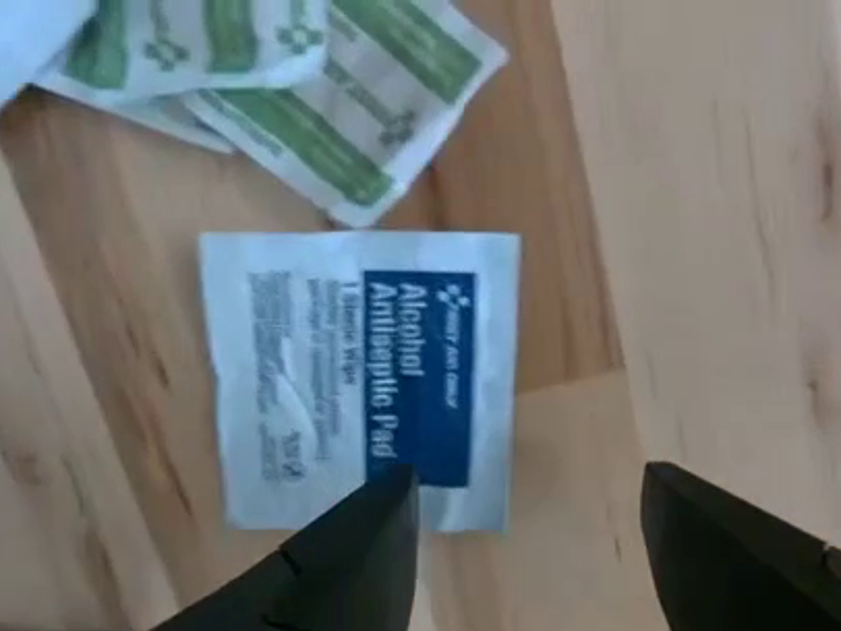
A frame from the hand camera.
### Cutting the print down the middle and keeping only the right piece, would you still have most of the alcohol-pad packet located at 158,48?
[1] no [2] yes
1

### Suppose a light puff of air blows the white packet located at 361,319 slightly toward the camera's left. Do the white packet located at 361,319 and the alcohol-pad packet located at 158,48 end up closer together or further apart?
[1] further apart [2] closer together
2

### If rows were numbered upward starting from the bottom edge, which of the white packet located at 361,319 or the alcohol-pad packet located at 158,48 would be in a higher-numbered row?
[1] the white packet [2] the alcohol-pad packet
2

